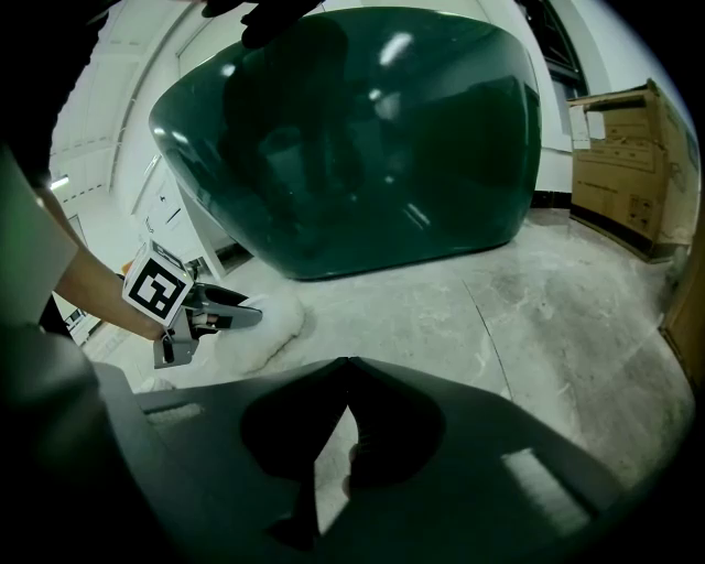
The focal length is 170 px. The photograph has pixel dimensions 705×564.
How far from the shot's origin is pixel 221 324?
201 millimetres

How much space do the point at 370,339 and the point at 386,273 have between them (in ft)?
0.623

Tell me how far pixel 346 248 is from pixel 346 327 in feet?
0.570

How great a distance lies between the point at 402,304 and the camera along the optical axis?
0.930 feet

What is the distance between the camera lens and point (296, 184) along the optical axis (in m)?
0.272

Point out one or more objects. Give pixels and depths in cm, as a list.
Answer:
- dark green bathtub (353, 142): 22.3 cm

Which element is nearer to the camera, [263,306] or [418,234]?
[263,306]

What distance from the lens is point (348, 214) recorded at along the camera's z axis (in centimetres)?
30.8

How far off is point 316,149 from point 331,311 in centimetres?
29.0

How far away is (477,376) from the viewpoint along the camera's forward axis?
14.4 cm

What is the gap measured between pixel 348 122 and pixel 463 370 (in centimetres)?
37.3

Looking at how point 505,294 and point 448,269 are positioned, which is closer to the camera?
point 505,294

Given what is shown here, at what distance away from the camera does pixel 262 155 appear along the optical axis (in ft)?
0.763

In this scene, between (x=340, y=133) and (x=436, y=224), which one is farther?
(x=436, y=224)

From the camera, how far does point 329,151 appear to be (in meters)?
0.233

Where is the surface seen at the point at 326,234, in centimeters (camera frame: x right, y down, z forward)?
(-4.9, -9.3, 34.1)

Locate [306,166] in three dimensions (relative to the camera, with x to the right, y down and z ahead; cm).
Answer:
(-7.4, -19.1, 25.0)

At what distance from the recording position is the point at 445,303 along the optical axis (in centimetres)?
25.5
